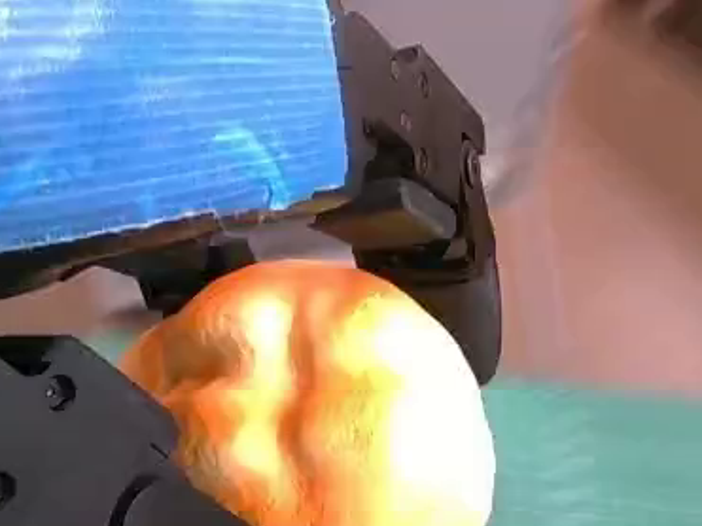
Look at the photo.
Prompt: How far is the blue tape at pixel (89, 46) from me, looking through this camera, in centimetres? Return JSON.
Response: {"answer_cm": 6.3}

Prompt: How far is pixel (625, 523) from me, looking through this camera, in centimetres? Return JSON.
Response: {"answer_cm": 29.8}

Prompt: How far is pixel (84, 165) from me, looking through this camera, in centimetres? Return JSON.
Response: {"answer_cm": 6.2}

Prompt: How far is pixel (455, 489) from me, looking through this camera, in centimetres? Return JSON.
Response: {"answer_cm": 11.7}

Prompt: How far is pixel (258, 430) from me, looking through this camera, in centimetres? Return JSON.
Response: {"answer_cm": 11.2}

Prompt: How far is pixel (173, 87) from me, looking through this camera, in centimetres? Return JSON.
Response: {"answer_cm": 6.8}

